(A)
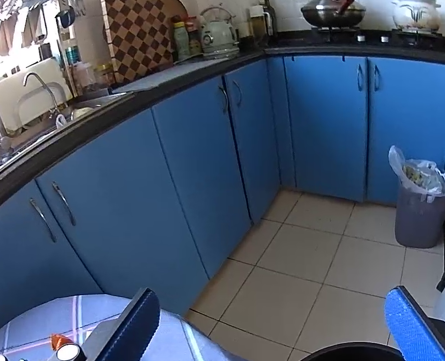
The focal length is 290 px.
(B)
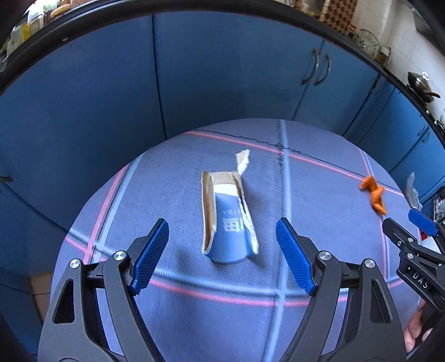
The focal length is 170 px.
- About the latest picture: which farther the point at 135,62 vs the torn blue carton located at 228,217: the point at 135,62
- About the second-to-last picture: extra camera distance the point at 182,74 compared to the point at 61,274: 281mm
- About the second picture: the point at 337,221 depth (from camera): 153mm
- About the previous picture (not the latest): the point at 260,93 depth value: 1244mm
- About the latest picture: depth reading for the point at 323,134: 228mm
